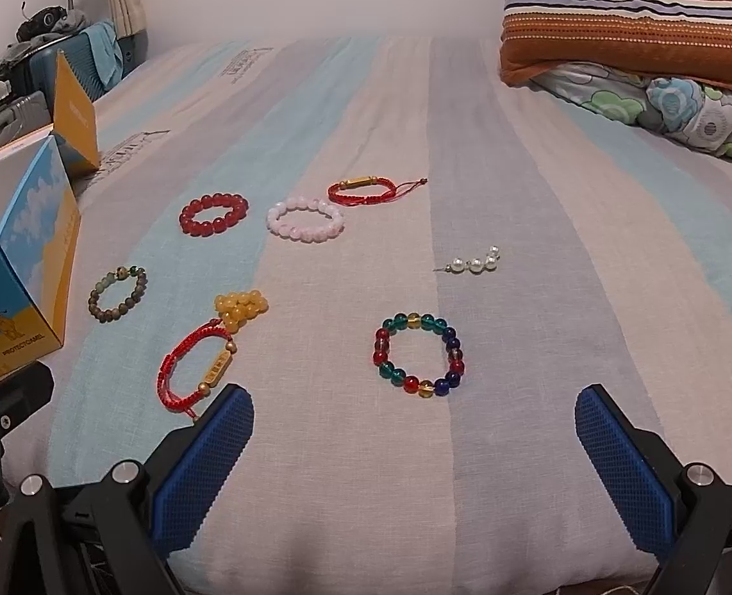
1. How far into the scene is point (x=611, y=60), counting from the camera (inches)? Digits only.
23.9
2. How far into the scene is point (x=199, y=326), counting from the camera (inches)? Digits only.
11.1
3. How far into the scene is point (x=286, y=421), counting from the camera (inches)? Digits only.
9.0
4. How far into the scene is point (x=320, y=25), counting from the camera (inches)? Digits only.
41.8
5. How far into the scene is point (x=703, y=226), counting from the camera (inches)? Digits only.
14.2
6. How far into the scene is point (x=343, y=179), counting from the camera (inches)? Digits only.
17.0
